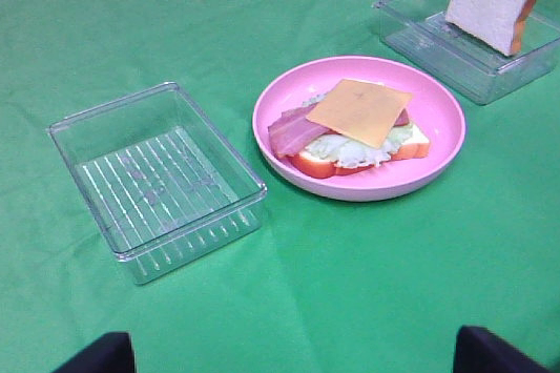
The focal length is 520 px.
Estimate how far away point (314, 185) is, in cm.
46.9
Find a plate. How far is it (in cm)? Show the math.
Pixel: (435, 109)
Edge pixels: (253, 128), (464, 128)
Size in the image = 464 - 253 = 211 px
Physical size ≈ 20.7 cm
Distance = focal length · physical size / size in the image = 520 · 20.7 / 211 = 51.0 cm
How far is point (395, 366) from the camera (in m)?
0.38
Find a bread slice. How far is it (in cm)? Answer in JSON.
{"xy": [496, 21], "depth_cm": 62.8}
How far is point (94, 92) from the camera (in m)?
0.61
